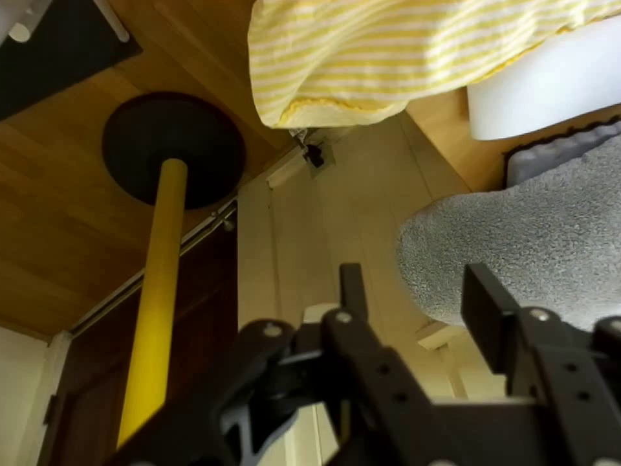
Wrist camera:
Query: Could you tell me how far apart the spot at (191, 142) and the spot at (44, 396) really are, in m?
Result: The actual distance between the spot at (191, 142) and the spot at (44, 396) is close to 0.985 meters.
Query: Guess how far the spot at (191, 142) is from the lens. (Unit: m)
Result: The depth of the spot at (191, 142) is 1.195 meters.
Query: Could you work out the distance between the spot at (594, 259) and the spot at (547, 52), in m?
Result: The spot at (594, 259) and the spot at (547, 52) are 0.171 meters apart.
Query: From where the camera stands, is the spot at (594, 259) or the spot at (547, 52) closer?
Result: Of the spot at (594, 259) and the spot at (547, 52), the lower depth value goes to the spot at (547, 52).
